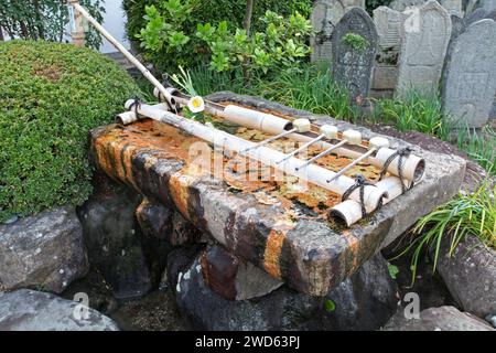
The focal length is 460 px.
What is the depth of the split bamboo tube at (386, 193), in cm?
185.4
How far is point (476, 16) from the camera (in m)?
5.90
